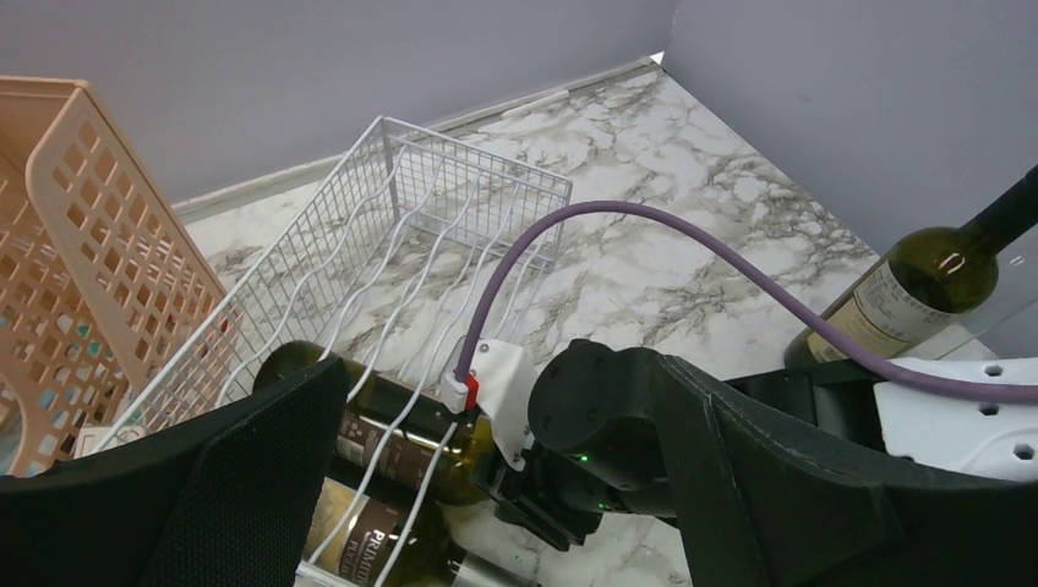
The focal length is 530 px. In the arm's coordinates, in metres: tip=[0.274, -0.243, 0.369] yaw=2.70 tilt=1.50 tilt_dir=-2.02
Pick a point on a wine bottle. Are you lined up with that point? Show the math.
Wine bottle: at (433, 561)
Spot straight below the gripper: (470, 560)
Error right in the picture ≈ -0.026 m
Error up in the picture ≈ -0.003 m
Picture right, in the arm's axes = (cos(yaw), sin(yaw)) = (cos(2.70), sin(2.70)) = (-0.904, 0.427)
Picture up, in the arm's axes = (-sin(yaw), cos(yaw)) = (-0.427, -0.904)
Move = error right × picture right + error up × picture up = -0.026 × (-0.904, 0.427) + (-0.003) × (-0.427, -0.904) = (0.025, -0.008) m
New position = tip + move = (0.274, -0.243) + (0.025, -0.008) = (0.299, -0.251) m
Distance to move = √(0.025² + (-0.008)²) = 0.026 m
Lined up (within 0.02 m)? 0.026 ≥ 0.02, so no
